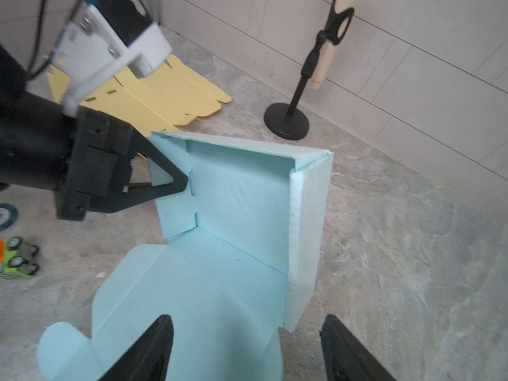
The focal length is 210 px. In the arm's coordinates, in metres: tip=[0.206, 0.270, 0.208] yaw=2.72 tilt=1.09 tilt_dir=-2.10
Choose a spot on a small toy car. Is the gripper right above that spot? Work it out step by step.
Small toy car: at (9, 254)
Spot straight below the gripper: (217, 343)
Offset right in the picture ≈ -0.229 m
Offset up in the picture ≈ 0.085 m
Picture right, in the arm's axes = (cos(yaw), sin(yaw)) = (cos(2.72), sin(2.72)) = (-0.912, 0.409)
Picture up, in the arm's axes = (-sin(yaw), cos(yaw)) = (-0.409, -0.912)
Move = offset right × picture right + offset up × picture up = -0.229 × (-0.912, 0.409) + 0.085 × (-0.409, -0.912) = (0.174, -0.171) m
New position = tip + move = (0.206, 0.270) + (0.174, -0.171) = (0.380, 0.099) m
Distance to move = √(0.174² + (-0.171)²) = 0.244 m
Lined up (within 0.02 m)? 0.244 ≥ 0.02, so no
